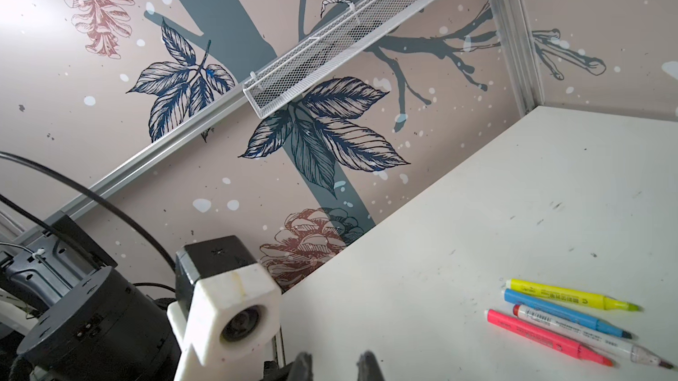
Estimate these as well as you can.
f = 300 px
1. Want the blue pen at x=515, y=297 closer to the image centre? Push it from which side, right or left?
right
2. If the camera pans steadily, which direction, right or left, makes the blue pen at x=515, y=297 drop out of view soonest?
left
